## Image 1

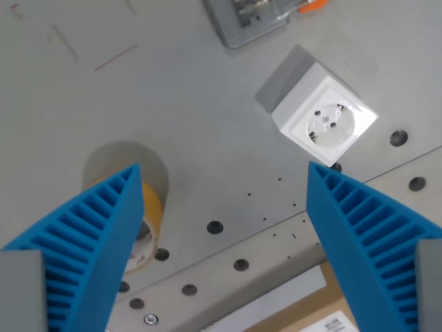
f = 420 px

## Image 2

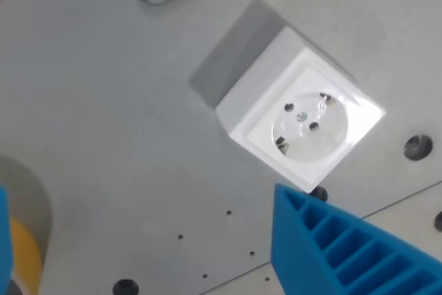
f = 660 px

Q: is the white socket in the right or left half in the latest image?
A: Right.
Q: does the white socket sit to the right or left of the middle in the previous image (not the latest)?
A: Right.
